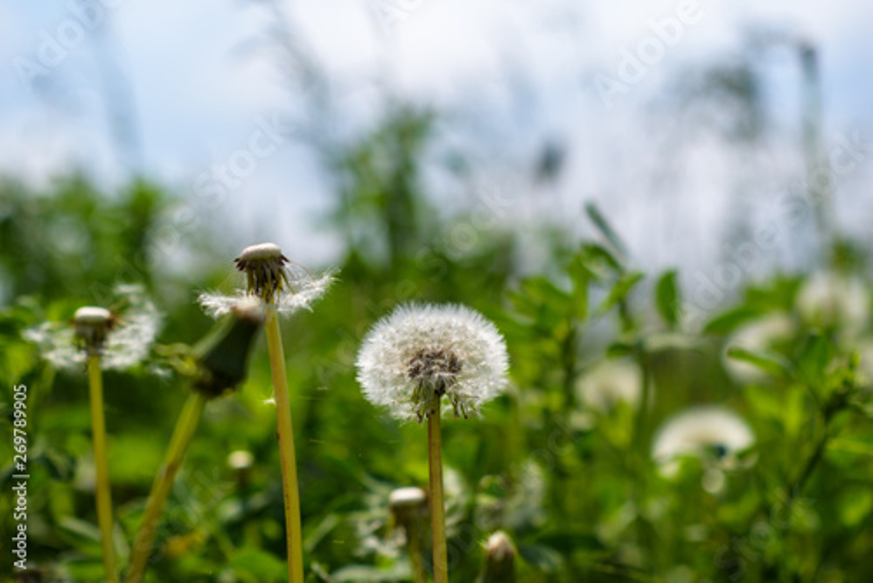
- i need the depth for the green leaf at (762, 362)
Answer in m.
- 0.48 meters.
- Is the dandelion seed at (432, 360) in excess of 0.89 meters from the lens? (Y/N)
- N.
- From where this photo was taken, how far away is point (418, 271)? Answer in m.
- 0.64 meters.
